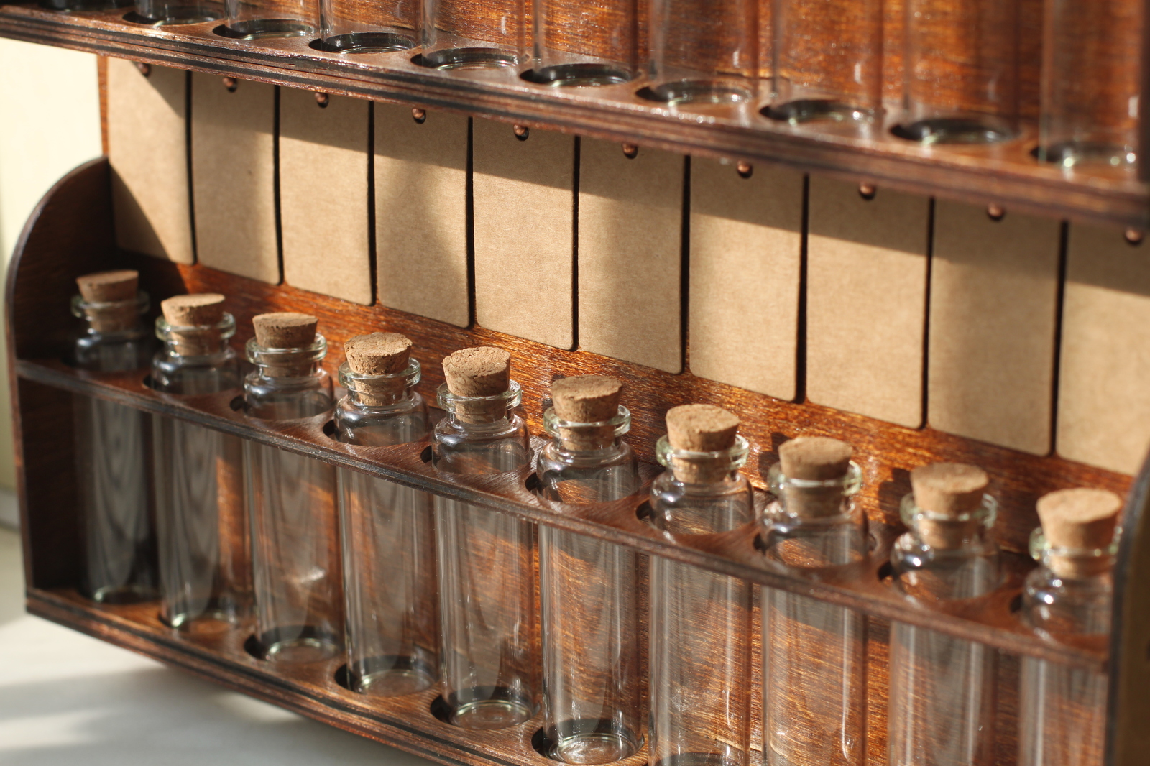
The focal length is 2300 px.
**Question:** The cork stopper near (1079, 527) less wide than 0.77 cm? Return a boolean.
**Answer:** False

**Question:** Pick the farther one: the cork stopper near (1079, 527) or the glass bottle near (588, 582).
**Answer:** The glass bottle

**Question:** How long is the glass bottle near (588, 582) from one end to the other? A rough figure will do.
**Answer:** Roughly 9 cm

